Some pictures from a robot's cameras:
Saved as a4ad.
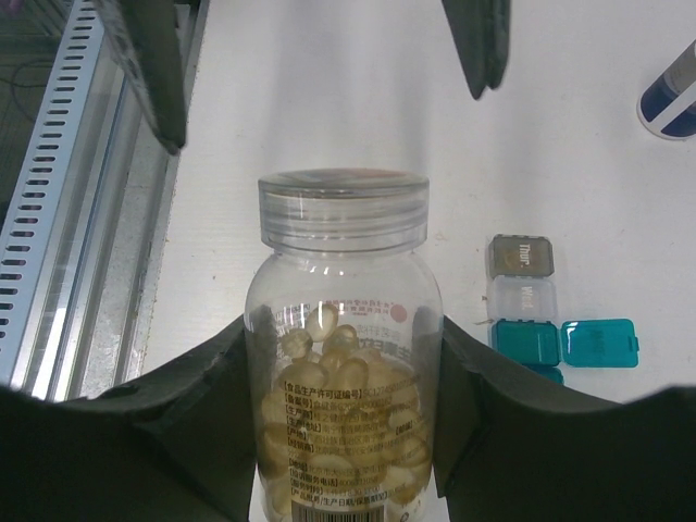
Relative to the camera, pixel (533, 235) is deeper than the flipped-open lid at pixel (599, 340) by 56 mm.
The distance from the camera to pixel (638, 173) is 322 mm.
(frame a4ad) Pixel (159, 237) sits 314 mm from the camera.
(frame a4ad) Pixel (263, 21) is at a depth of 369 mm.
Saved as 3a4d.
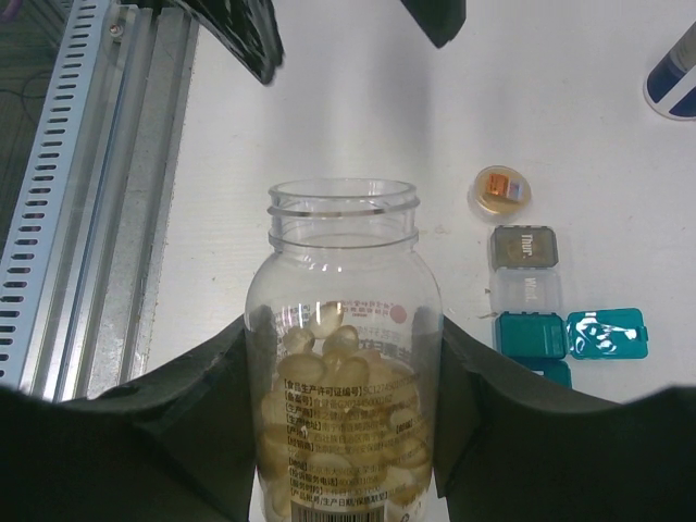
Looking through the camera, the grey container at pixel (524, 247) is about 272 mm away.
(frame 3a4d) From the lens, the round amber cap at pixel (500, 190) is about 303 mm away.
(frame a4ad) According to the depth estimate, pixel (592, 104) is 341 mm from the camera.
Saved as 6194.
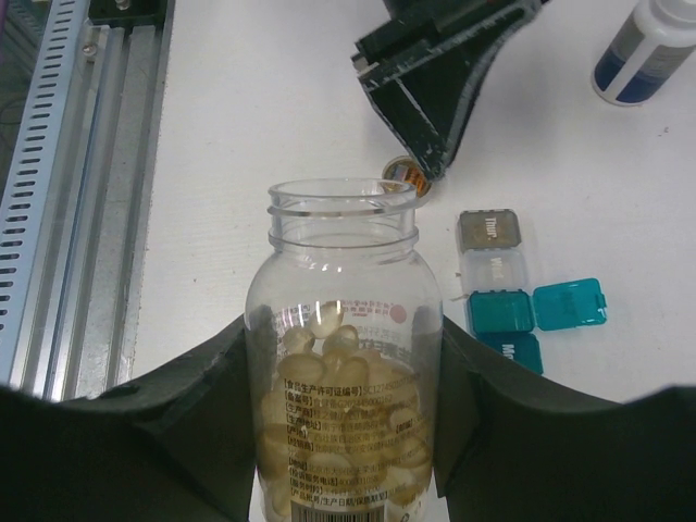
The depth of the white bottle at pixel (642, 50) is 294 mm.
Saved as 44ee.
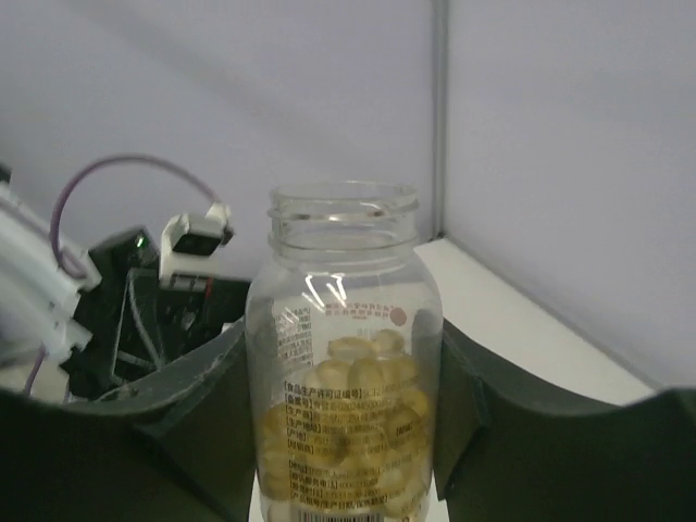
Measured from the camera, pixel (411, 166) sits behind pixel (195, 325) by 608 mm.
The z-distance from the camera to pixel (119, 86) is 730 mm.
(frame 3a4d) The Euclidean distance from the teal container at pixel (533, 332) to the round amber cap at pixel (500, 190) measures 104 mm.
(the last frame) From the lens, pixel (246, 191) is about 914 mm away.
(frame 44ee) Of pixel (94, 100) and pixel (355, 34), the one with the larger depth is pixel (355, 34).
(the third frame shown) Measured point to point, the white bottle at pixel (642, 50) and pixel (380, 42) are 203 mm apart.
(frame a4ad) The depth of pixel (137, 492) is 60 mm.
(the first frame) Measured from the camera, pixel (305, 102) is 343 mm away.
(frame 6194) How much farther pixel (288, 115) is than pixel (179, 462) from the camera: 283 mm.
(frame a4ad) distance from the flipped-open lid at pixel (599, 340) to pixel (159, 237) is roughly 305 mm
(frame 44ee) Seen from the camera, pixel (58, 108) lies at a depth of 710 mm.
